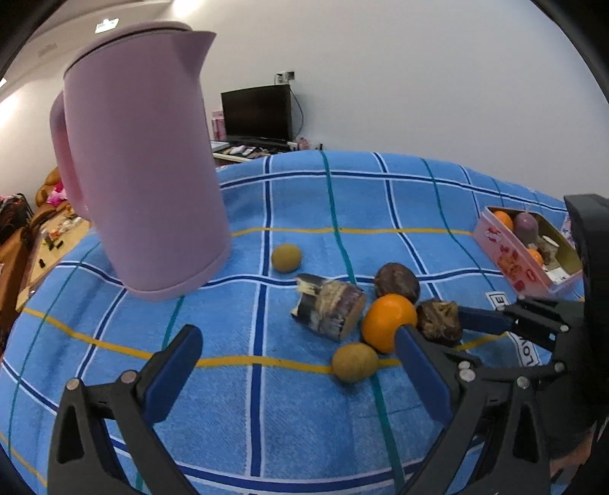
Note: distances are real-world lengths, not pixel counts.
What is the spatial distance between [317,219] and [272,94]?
1.584 m

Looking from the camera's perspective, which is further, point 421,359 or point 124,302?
point 124,302

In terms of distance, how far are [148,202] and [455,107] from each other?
141.0 centimetres

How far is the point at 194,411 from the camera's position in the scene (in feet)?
0.363

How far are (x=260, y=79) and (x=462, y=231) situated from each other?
195.4 centimetres

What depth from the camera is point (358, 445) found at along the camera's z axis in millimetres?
96

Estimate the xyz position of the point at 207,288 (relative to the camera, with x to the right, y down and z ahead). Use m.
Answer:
(-0.081, 0.025, 0.197)

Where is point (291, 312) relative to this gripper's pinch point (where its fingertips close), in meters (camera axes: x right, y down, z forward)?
(-0.004, 0.001, 0.026)

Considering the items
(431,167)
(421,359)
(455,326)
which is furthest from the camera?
(431,167)

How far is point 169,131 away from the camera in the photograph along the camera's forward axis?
0.126 m

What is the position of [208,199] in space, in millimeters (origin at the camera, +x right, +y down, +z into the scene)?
(-77, -52, 186)

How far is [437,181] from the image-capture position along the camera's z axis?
10.98 inches

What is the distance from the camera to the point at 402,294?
0.163 m

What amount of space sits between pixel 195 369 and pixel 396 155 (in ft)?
1.155

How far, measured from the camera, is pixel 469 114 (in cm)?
79.2

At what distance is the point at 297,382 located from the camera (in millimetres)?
131

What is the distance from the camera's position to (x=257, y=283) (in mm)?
195

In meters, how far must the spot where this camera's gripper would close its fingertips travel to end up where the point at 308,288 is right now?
0.028

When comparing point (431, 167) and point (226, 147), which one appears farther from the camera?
point (226, 147)

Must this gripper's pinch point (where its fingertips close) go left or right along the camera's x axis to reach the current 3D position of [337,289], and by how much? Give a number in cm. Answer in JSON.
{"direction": "right", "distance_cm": 2.6}

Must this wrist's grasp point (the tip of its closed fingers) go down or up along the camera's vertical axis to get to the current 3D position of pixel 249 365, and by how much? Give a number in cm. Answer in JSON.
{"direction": "down", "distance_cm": 3.2}

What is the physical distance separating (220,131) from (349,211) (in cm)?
219.0

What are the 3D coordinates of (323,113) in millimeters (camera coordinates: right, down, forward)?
(175, -1010, 1369)

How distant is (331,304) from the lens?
0.142 meters

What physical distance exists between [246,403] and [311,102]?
68.13 inches

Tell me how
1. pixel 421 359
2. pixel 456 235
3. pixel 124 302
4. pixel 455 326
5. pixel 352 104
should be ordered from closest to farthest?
pixel 421 359 → pixel 455 326 → pixel 124 302 → pixel 456 235 → pixel 352 104

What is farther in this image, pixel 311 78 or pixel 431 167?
pixel 311 78
